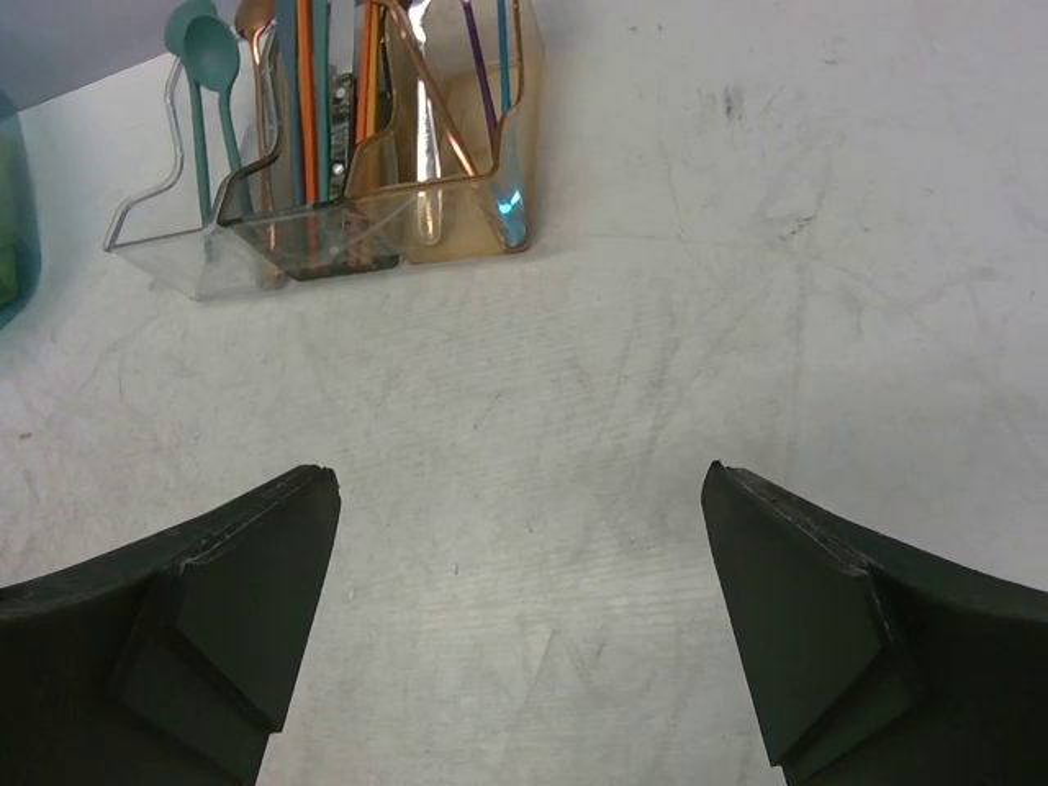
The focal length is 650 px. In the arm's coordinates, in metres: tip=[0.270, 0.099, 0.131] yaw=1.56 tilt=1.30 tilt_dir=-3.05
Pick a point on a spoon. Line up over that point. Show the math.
Spoon: at (176, 33)
Spot straight below the gripper: (626, 561)
Offset right in the picture ≈ -0.263 m
Offset up in the picture ≈ 0.343 m
Picture right, in the arm's axes = (cos(yaw), sin(yaw)) = (cos(1.56), sin(1.56)) = (0.011, 1.000)
Picture up, in the arm's axes = (-sin(yaw), cos(yaw)) = (-1.000, 0.011)
Move = offset right * picture right + offset up * picture up = -0.263 * (0.011, 1.000) + 0.343 * (-1.000, 0.011) = (-0.346, -0.259) m
New position = tip + move = (0.270, 0.099) + (-0.346, -0.259) = (-0.076, -0.160) m
Length of the move = sqrt((-0.346)^2 + (-0.259)^2) = 0.432 m
Already lined up (within 0.02 m)? 0.432 >= 0.02, so no
